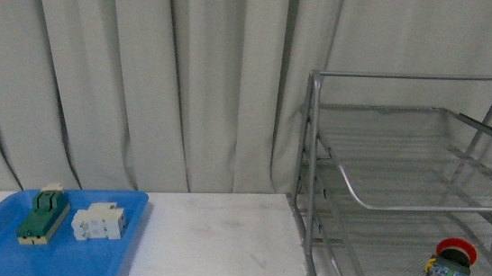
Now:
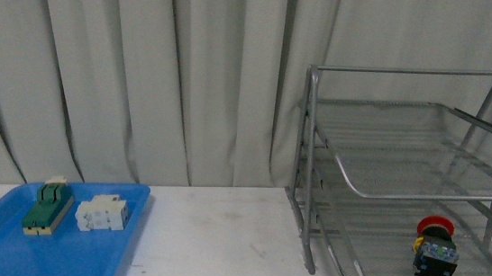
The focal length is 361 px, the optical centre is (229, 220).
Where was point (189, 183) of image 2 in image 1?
[188, 190]
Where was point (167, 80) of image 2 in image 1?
[165, 85]
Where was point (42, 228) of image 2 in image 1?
[38, 238]
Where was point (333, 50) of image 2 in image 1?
[336, 55]
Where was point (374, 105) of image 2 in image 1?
[377, 110]
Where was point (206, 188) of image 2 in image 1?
[206, 194]
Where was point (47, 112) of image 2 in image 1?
[43, 118]
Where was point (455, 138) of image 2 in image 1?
[461, 145]
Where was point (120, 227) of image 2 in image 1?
[117, 236]
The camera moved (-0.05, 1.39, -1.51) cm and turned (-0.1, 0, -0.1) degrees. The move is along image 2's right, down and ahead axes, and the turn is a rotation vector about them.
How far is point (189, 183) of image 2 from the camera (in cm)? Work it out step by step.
Same point in image 1: (188, 190)
Lens distortion: small
Without the rotation = (188, 190) rotated by (0.1, 0, 0.1) degrees = (188, 189)
Disparity in y = 189 - 183 = 6 px, too small to triangulate
Estimated depth ~ 77.7 cm
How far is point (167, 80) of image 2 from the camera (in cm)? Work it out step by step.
Same point in image 1: (165, 85)
Lens distortion: small
Without the rotation = (165, 85) rotated by (0.1, 0, 0.1) degrees = (165, 84)
Disparity in y = 84 - 80 = 4 px, too small to triangulate
Estimated depth ~ 63.6 cm
